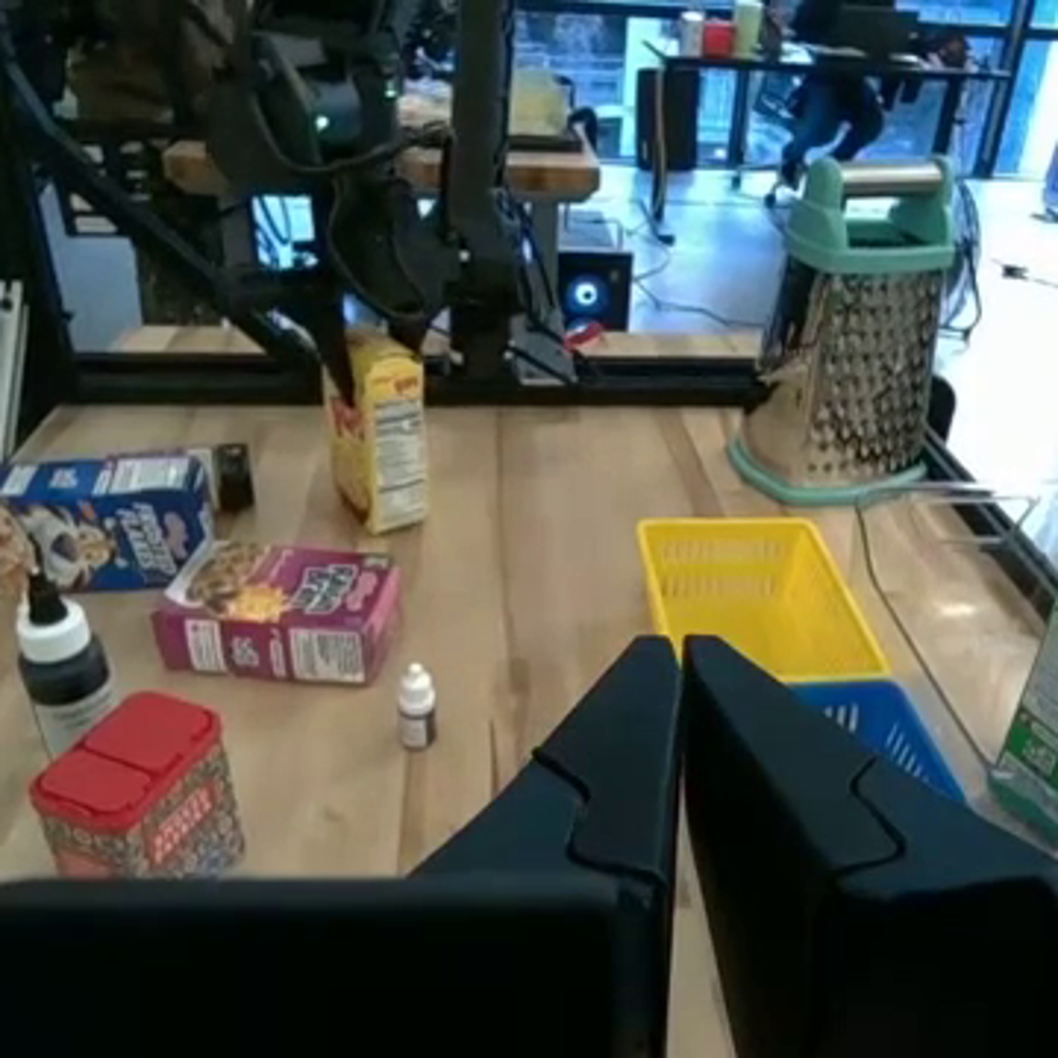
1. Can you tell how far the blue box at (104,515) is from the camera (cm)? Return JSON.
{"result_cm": 55.8}
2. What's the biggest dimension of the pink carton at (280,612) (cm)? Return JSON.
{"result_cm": 12.3}
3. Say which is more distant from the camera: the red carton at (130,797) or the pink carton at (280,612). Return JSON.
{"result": "pink carton"}
